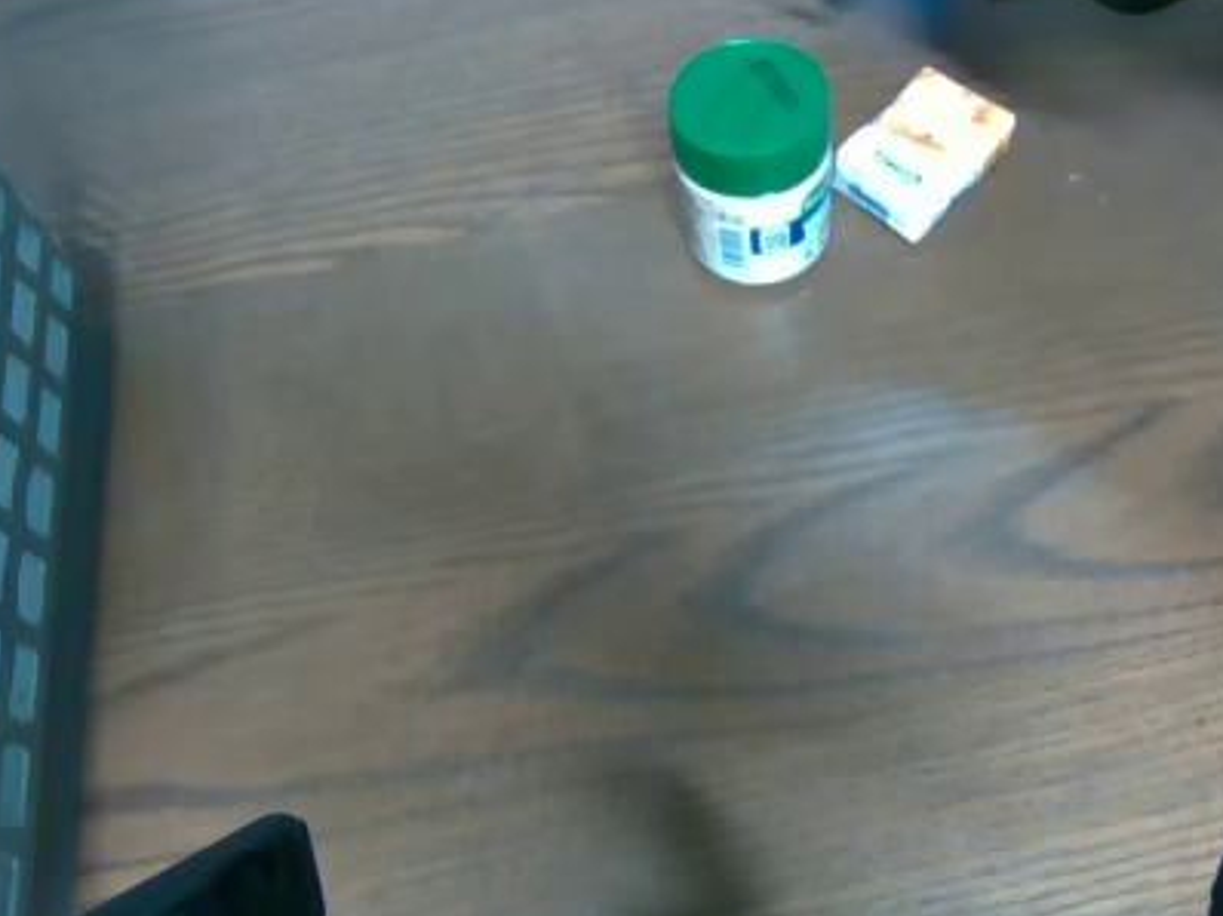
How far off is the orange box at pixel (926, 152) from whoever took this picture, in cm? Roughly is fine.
Measured from the camera, the orange box at pixel (926, 152) is 45 centimetres away.
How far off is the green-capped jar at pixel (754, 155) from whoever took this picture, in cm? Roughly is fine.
Measured from the camera, the green-capped jar at pixel (754, 155) is 38 centimetres away.
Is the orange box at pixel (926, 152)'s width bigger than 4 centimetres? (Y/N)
Y
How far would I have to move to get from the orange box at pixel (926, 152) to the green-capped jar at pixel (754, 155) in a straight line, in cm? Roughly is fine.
distance from the orange box at pixel (926, 152) to the green-capped jar at pixel (754, 155) is roughly 11 centimetres
